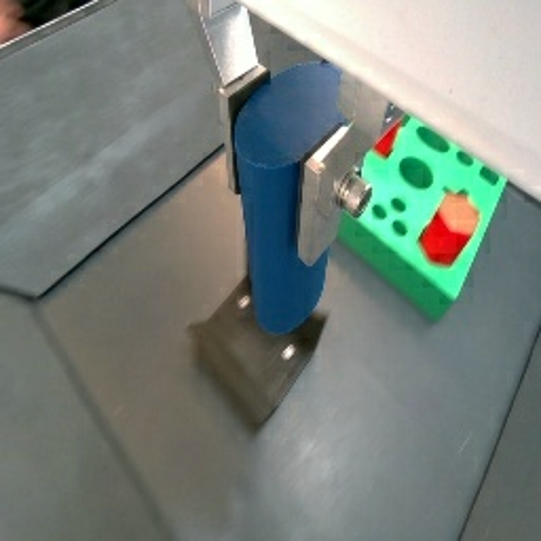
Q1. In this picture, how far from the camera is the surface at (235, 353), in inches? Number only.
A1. 16.0

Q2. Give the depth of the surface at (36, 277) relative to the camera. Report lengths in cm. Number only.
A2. 42.1

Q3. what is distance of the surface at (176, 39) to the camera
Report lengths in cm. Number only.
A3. 51.1

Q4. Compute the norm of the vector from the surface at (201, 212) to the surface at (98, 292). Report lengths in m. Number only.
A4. 0.168

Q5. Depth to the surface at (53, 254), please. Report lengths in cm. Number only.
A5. 43.1

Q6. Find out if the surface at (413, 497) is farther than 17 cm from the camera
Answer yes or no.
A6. yes

